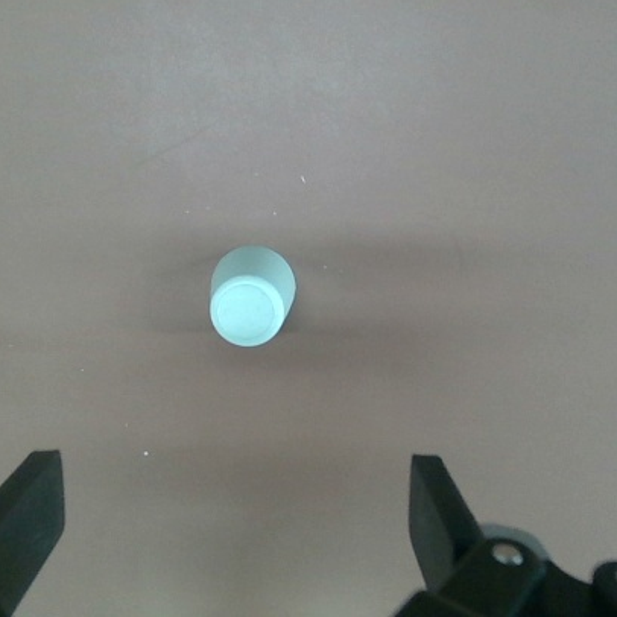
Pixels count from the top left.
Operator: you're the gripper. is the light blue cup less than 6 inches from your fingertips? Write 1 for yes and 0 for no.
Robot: 0
